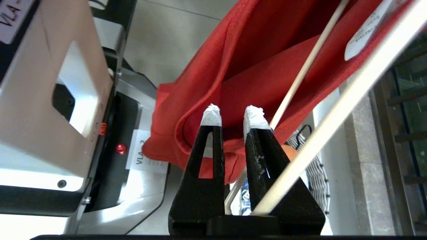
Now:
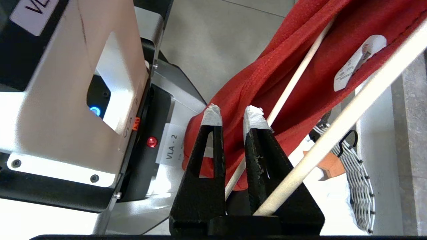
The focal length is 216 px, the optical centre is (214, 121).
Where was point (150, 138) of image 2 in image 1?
[119, 145]
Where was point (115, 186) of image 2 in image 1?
[84, 191]
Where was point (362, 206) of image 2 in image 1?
[319, 192]
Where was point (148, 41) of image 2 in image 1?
[111, 50]
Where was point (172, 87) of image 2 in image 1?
[139, 94]
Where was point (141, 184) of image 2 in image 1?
[112, 191]
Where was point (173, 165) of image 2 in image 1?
[143, 170]
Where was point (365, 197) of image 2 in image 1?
[321, 183]
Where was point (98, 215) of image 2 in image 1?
[67, 219]
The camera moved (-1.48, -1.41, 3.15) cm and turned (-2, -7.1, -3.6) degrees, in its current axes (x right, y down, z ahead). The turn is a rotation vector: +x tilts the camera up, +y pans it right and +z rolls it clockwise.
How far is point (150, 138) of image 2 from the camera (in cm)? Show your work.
In image 1: (119, 145)
Lens distortion: small
Corrected for the turn = (119, 145) rotated by (2, 7.1, 3.6) degrees = (149, 132)
Shift in y = 132 - 138 = -6 px, too small to triangulate
Depth ≈ 51.2 cm
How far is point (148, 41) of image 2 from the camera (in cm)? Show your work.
In image 1: (111, 50)
Lens distortion: small
Corrected for the turn = (111, 50) rotated by (2, 7.1, 3.6) degrees = (146, 40)
Shift in x = 146 - 148 = -2 px, too small to triangulate
Depth ≈ 34.8 cm
